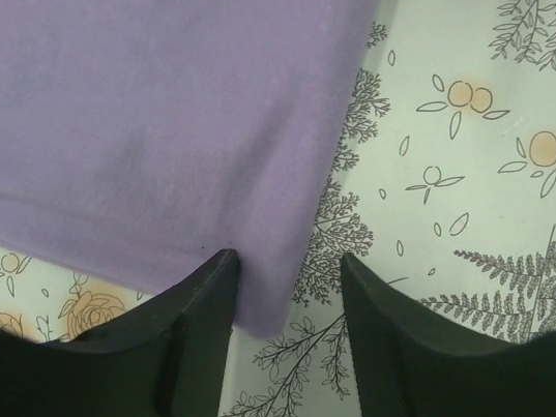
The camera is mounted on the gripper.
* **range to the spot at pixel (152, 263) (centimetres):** 16
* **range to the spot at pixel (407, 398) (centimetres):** 6
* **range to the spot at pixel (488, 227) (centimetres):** 15
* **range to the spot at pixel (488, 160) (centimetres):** 15
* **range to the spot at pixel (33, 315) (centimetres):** 16
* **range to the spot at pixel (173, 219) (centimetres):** 16
